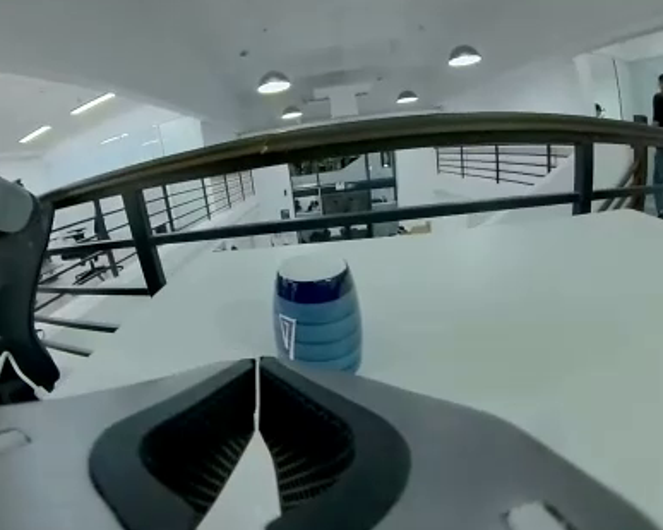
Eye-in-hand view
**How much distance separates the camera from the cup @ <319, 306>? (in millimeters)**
around 190 mm

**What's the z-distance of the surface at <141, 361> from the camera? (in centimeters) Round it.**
around 23 cm

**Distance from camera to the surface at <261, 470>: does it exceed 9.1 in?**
no

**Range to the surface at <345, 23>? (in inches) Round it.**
around 130 in

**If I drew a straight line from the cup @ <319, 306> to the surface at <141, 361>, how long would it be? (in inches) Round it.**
around 8 in

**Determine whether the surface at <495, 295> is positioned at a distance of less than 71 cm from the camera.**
yes

